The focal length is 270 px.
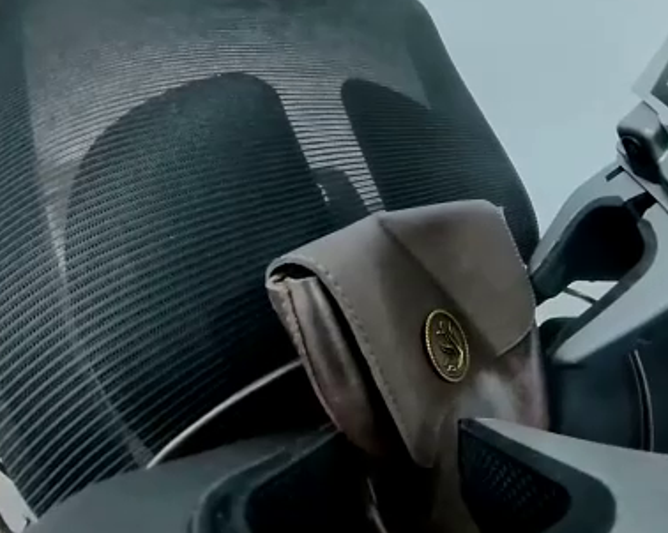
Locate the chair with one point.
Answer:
(98,198)

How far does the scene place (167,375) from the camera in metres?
0.099

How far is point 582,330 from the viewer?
9.1 cm

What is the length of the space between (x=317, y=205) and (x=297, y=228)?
19 millimetres

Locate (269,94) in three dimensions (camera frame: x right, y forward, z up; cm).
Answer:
(-4.5, 16.2, 11.0)

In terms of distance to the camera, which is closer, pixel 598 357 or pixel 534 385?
pixel 598 357

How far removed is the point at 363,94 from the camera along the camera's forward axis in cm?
20.0

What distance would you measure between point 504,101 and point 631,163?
0.547 metres

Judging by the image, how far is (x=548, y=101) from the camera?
0.422 m

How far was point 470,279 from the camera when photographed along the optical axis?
0.119 m

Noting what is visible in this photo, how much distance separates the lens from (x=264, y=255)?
0.431ft

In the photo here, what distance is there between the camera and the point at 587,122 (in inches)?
15.25

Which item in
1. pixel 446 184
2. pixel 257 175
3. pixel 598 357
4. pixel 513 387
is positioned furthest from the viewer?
pixel 446 184

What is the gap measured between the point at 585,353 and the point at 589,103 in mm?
658

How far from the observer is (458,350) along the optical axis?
10.7 cm

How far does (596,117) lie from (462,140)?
19.57 inches

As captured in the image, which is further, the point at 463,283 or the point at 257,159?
the point at 257,159

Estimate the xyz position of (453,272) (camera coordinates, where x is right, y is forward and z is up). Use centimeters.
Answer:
(5.6, 11.8, -0.2)
